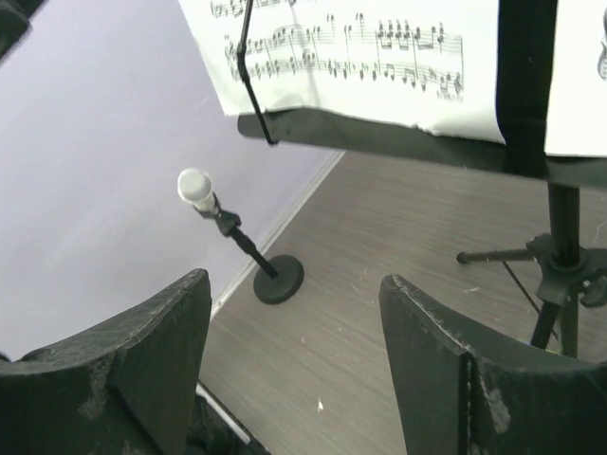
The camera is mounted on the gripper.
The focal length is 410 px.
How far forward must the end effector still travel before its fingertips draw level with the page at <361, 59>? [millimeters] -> around 133 mm
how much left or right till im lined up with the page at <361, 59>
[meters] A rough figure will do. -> right by 0.04 m
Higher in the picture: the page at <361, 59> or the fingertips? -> the page at <361, 59>
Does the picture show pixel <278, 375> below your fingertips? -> yes
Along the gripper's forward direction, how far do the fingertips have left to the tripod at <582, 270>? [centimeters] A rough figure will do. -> around 10 cm
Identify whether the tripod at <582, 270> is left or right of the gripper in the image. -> right
